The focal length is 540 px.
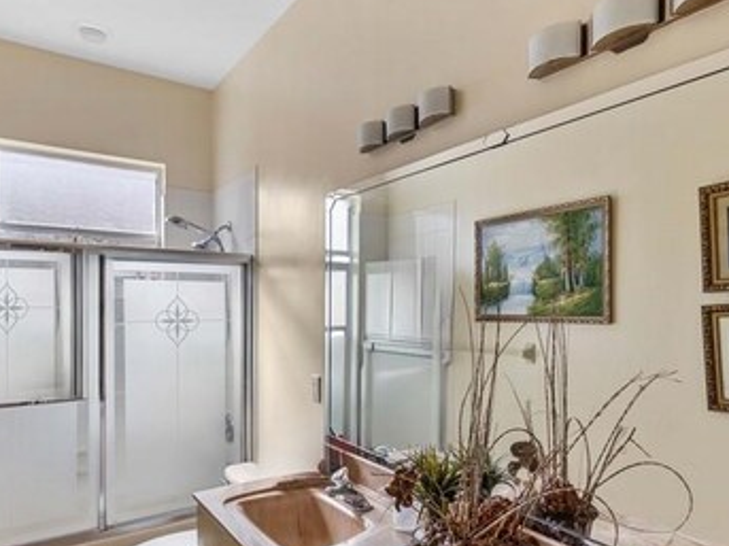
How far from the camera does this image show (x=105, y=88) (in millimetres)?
3156

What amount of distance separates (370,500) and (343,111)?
4.65ft

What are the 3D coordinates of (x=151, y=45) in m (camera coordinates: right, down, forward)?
(-1.08, -1.15, 2.96)

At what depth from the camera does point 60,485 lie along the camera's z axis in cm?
250

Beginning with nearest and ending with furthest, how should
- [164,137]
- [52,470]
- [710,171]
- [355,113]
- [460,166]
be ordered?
[710,171]
[460,166]
[355,113]
[52,470]
[164,137]

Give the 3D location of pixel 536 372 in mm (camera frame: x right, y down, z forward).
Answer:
(432, 253, 1316)

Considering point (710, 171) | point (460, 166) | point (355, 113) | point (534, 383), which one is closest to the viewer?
point (710, 171)

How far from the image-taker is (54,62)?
3037 mm

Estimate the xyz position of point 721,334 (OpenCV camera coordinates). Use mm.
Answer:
(655, 115, 956)

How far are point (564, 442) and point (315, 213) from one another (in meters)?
1.44

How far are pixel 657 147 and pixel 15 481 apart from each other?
9.13ft

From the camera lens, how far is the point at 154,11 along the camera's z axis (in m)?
2.65

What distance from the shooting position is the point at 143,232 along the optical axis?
129 inches

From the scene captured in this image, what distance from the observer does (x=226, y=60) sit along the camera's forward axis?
3092mm

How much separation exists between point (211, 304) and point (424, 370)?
5.14 ft

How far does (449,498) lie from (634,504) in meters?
0.40

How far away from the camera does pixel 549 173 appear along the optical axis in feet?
4.37

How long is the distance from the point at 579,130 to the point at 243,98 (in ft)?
7.16

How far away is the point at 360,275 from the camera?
6.64 ft

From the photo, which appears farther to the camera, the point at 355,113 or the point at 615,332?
the point at 355,113

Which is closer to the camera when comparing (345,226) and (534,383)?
(534,383)

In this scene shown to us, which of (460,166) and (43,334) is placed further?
(43,334)

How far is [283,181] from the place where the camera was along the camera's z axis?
2581mm
